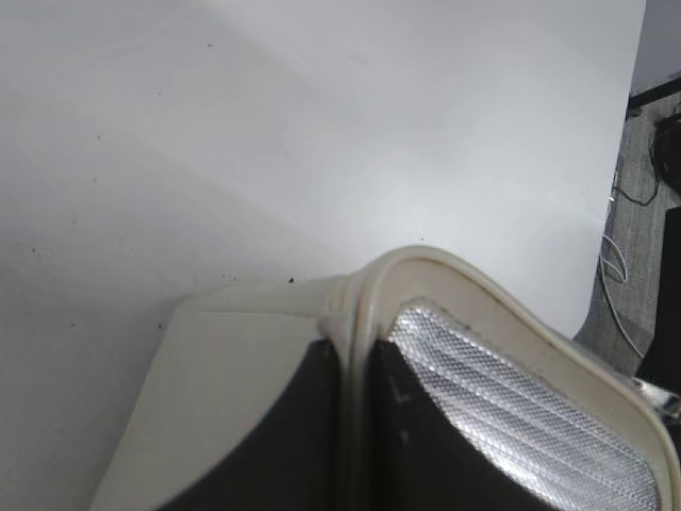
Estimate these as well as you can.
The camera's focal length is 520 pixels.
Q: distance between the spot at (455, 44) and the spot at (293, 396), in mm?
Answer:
Roughly 352 mm.
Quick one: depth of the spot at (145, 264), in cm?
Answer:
Roughly 24.8 cm.
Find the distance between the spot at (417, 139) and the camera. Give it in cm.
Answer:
Roughly 34.9 cm.
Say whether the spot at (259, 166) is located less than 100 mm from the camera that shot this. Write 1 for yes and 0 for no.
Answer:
0
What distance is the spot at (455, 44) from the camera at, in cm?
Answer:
Roughly 38.6 cm.
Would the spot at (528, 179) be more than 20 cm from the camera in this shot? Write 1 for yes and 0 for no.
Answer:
1
